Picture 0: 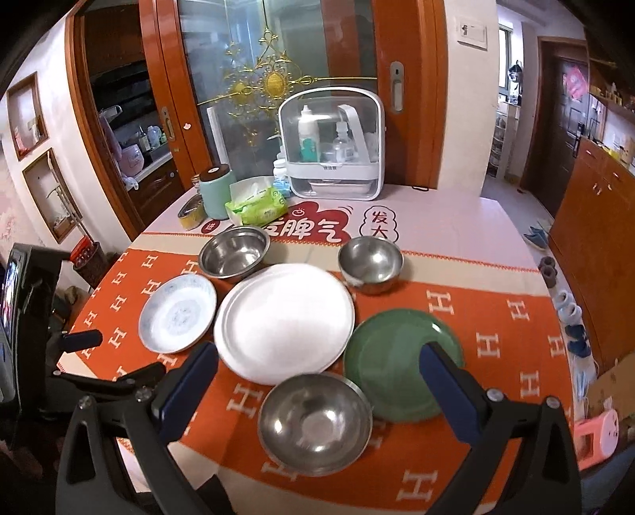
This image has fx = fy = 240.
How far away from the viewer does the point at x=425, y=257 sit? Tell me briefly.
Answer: 459 mm or so.
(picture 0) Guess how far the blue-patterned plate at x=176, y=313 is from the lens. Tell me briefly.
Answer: Depth: 409 mm.
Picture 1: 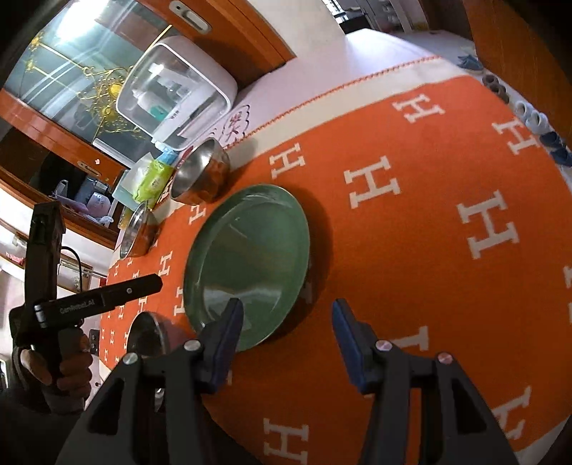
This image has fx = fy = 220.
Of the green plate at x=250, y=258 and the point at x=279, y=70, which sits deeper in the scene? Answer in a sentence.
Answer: The point at x=279, y=70 is more distant.
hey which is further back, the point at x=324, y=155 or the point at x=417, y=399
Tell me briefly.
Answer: the point at x=324, y=155
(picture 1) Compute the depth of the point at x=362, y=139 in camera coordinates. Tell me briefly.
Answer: Looks like 200 mm.
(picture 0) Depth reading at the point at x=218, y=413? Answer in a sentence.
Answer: That's 285 mm.
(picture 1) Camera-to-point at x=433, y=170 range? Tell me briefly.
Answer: Around 146 mm.
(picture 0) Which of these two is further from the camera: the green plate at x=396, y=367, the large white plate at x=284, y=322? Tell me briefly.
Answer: Looks like the large white plate.
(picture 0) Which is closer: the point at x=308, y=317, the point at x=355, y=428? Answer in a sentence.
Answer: The point at x=355, y=428 is the nearer one.
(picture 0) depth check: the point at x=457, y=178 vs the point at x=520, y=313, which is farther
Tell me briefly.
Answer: Farther: the point at x=457, y=178
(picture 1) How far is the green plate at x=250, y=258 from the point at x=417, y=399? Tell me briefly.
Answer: 192 mm
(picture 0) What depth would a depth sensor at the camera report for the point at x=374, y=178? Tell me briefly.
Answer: Roughly 557 mm.
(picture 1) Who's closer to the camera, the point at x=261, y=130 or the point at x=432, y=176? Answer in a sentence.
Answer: It looks like the point at x=432, y=176 is nearer.
